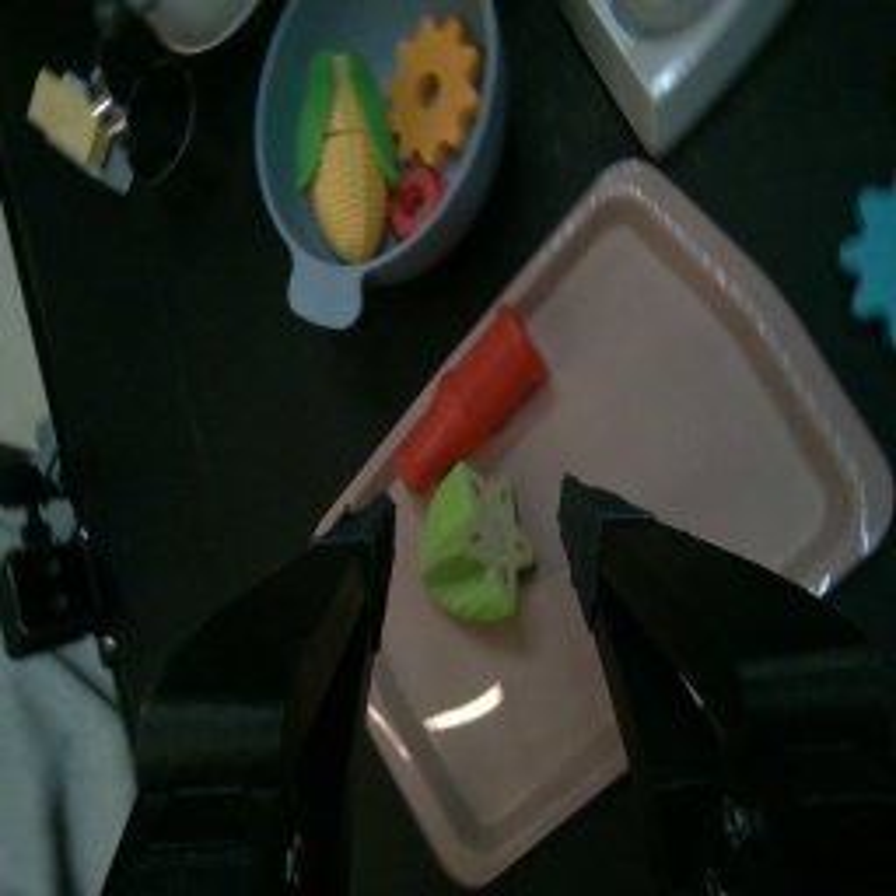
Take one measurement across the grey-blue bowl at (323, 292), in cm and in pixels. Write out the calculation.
True size ≈ 10.7 cm
Edges: (257, 164), (495, 164)
Size in the image = 495 − 257 = 238 px
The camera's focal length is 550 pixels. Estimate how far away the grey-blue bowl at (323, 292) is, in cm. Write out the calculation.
Depth = focal length × true size / size in the image = 550 × 10.7 / 238 = 24.7 cm
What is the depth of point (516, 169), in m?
0.26
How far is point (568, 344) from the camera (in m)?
0.24
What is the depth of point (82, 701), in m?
0.32
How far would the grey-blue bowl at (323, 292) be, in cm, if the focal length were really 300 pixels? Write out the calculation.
Depth = focal length × true size / size in the image = 300 × 10.7 / 238 = 13.5 cm
